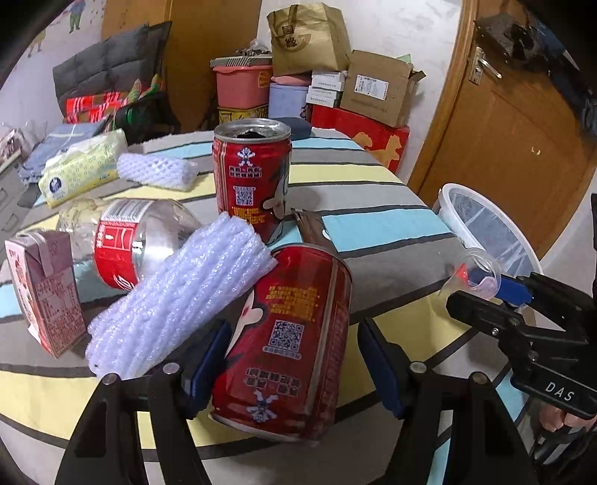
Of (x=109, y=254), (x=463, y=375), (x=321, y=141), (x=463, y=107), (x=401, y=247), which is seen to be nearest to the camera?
(x=109, y=254)

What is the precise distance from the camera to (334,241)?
0.183m

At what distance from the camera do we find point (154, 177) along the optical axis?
197mm

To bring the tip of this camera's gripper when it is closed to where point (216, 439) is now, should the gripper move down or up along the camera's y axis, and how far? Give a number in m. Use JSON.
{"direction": "down", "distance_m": 0.053}

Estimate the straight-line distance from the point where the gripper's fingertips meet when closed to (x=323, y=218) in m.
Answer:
0.104

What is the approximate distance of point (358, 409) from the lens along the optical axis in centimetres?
10.2

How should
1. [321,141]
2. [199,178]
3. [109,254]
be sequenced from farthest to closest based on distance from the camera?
[321,141], [199,178], [109,254]

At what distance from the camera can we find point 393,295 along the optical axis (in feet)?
0.508

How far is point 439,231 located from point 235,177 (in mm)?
216

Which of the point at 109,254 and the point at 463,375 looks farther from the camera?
the point at 463,375

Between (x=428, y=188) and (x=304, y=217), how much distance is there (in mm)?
956

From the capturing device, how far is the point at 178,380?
0.064 metres

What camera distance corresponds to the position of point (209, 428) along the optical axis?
0.085m

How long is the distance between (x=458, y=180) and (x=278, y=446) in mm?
1091

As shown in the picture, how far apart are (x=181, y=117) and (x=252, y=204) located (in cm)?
92.5

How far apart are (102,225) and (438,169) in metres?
1.082

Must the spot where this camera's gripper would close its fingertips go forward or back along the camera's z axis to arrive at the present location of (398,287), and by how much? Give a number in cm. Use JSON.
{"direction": "forward", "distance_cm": 3.0}

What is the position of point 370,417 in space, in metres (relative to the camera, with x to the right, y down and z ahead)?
(0.040, 0.085, 0.098)

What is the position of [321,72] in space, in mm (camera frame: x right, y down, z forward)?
(96, -695, 631)

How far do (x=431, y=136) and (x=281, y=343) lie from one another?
101.6 cm

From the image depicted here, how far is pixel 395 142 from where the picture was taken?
72.1 centimetres

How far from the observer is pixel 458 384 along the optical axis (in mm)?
61

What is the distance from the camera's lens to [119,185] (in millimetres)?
205

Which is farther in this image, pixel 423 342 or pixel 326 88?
pixel 326 88

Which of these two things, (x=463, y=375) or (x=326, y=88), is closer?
(x=463, y=375)

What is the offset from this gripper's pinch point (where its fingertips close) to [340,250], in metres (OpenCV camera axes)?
(0.036, -0.043, 0.047)

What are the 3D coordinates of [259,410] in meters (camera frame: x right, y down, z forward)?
(-0.011, 0.047, 0.061)
